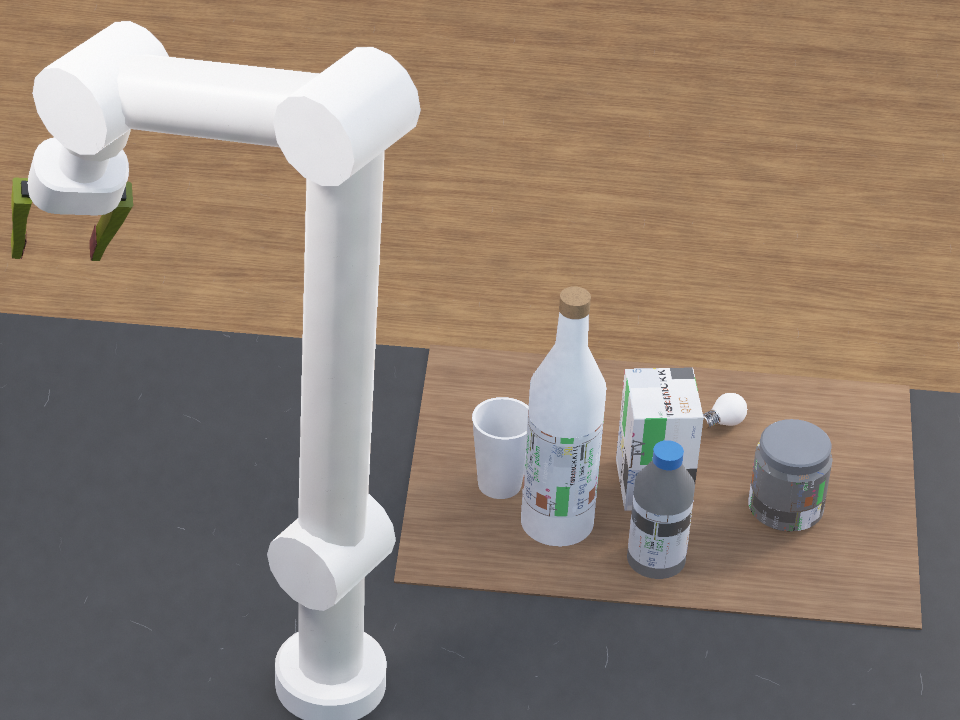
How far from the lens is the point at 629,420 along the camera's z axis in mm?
2816

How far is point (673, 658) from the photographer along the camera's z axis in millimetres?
2713

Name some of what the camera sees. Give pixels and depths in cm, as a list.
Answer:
- cup [500,445]: 281.3 cm
- bottle [564,432]: 272.1 cm

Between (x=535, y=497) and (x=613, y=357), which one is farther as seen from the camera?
(x=613, y=357)

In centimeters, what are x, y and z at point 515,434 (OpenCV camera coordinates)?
(3.7, 7.8, 287.3)

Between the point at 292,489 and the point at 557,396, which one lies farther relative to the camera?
the point at 292,489

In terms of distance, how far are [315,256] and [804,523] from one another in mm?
773

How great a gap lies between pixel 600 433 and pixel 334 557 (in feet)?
1.239

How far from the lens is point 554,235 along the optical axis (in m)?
4.489

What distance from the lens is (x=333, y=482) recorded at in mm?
2447

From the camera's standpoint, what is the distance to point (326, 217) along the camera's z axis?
225.2 centimetres

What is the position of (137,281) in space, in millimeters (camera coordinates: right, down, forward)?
(-543, -125, 4355)

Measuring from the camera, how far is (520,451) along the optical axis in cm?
282.8

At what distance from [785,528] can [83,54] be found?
3.153 feet

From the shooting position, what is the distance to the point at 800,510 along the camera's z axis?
2.827m

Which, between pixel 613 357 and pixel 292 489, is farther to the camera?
pixel 613 357

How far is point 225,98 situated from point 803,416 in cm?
98.6

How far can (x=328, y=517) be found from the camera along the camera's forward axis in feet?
8.121
